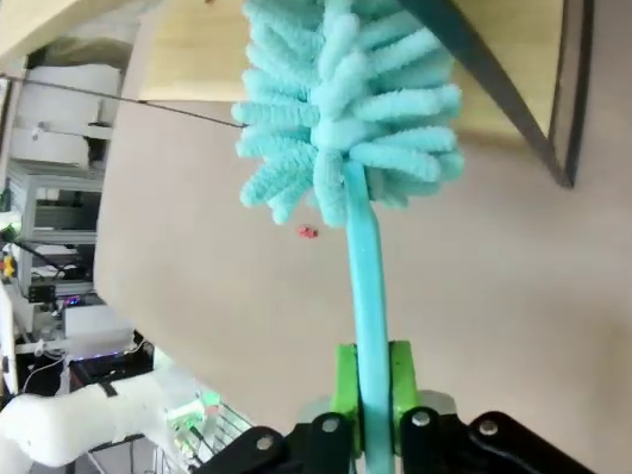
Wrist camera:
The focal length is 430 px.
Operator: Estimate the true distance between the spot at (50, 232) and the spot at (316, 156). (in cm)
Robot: approximately 199 centimetres
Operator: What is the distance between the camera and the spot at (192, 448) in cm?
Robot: approximately 76 centimetres
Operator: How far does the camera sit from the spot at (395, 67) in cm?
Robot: approximately 13 centimetres
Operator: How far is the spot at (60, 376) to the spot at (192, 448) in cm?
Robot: approximately 158 centimetres
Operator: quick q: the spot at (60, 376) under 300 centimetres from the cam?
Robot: yes
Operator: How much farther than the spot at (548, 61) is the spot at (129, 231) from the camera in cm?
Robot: approximately 54 centimetres
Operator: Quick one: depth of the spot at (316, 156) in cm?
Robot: approximately 13 centimetres
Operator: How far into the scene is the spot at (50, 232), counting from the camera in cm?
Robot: approximately 172 centimetres
